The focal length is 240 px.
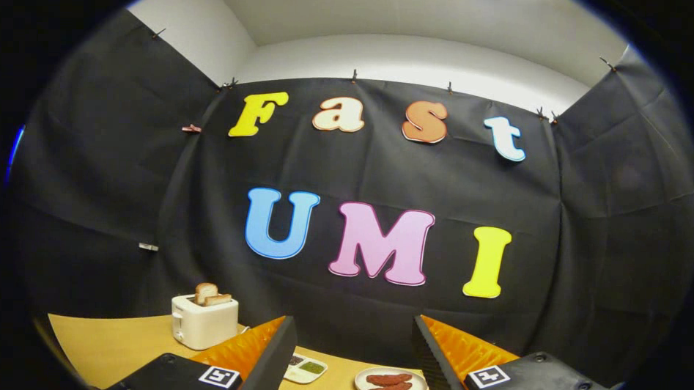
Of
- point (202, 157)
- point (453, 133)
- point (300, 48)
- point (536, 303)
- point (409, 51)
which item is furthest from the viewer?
point (300, 48)

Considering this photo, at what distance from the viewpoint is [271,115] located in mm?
1104

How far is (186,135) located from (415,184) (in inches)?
50.25

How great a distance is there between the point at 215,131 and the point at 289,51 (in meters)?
0.872

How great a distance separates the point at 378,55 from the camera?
1227 mm

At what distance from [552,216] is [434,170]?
55.4cm

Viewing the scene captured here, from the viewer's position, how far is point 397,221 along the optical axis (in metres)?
0.815

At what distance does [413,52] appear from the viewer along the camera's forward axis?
47.35 inches

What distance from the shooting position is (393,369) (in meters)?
0.474

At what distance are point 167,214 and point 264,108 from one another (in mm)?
800

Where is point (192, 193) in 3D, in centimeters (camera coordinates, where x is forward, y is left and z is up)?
(104.6, 78.9, 3.4)

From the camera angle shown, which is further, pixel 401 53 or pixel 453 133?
pixel 401 53

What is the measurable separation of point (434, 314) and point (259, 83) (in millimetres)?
1586

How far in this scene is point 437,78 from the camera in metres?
1.086

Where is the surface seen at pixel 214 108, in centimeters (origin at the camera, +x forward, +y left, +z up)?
(124.1, 82.3, 64.2)

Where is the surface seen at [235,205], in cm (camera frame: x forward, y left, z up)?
(96.4, 48.3, -4.2)

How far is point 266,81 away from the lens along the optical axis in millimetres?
1223

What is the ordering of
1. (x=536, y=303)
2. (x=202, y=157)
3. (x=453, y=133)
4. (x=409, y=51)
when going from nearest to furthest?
(x=536, y=303), (x=453, y=133), (x=202, y=157), (x=409, y=51)

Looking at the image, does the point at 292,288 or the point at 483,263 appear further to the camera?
the point at 292,288

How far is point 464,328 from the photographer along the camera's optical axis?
63.7cm

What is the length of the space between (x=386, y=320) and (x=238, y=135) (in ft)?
3.787

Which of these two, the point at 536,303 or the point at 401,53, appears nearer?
the point at 536,303

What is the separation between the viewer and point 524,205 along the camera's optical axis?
0.751 m
